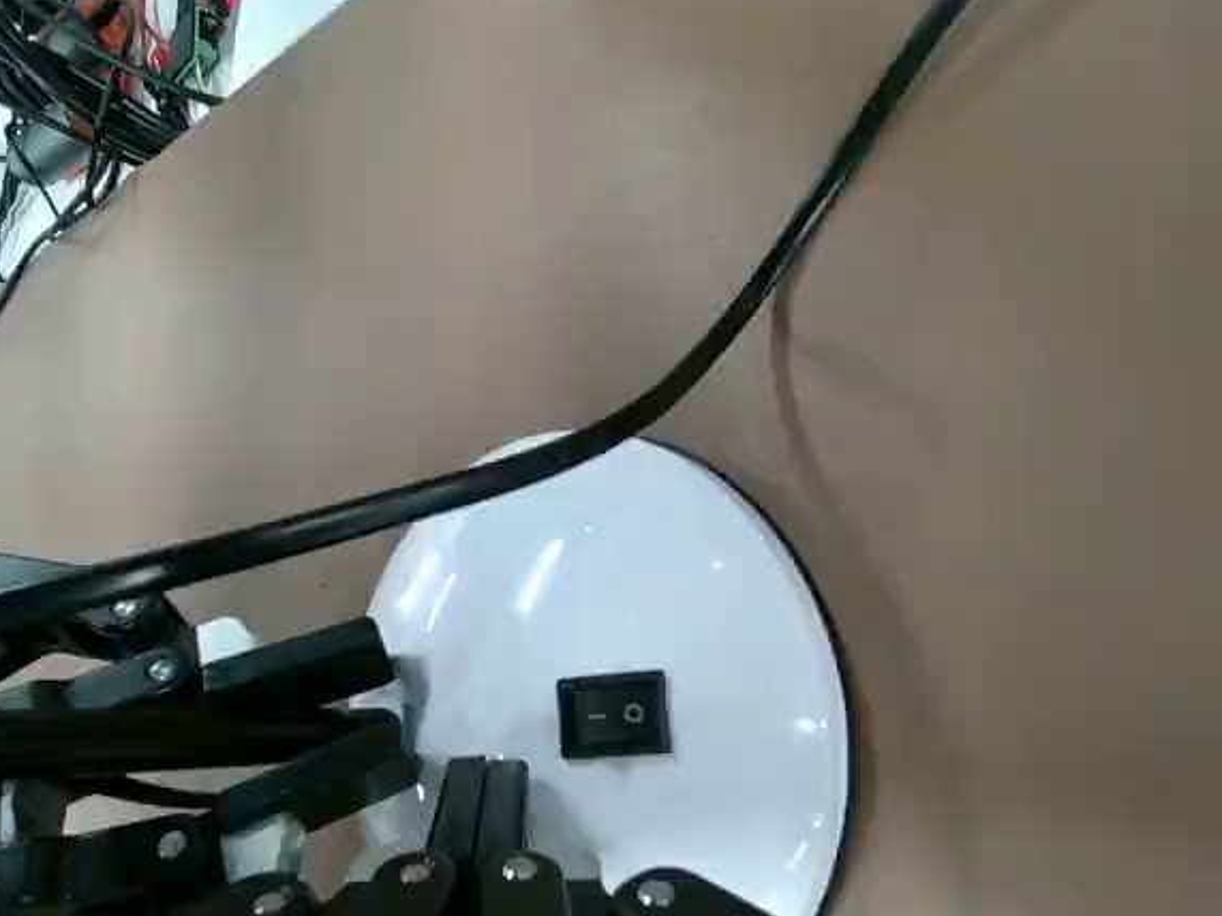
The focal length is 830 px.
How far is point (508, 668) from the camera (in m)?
0.190
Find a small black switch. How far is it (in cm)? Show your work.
Pixel: (617, 713)
Opposite edges: (611, 675), (616, 756)
Size in the image = √((616 − 611)² + (756 − 675)²) = 81 px
Real size ≈ 1.6 cm
Depth = focal length × real size / size in the image = 830 × 1.6 / 81 = 16.4 cm
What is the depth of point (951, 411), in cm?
15.0
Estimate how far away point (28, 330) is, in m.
0.516
